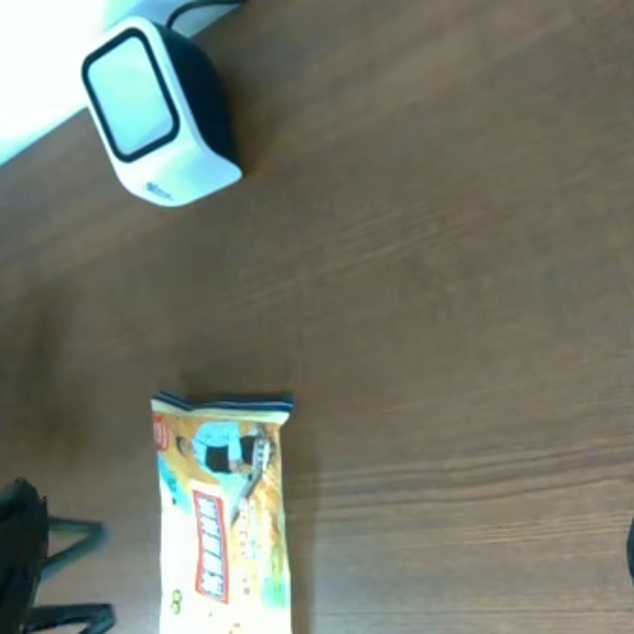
Advance the TCP 66 cm along its approach direction: would it remain short of the packet?
a: No b: Yes
a
Find the gripper displacement, left-right and up-down in the camera view, that aligns it with the scanner.
a: 13 cm left, then 1 cm up b: 13 cm right, then 1 cm up
a
Based on the hand-eye camera, up or down to aim at the packet?
a: down b: up
a
Where is the packet left-right relative to the gripper fingers, and how far?
a: 8 cm right b: 8 cm left
b
How far does the TCP still need to travel forward to reach the level of the scanner?
a: 39 cm b: 26 cm
a
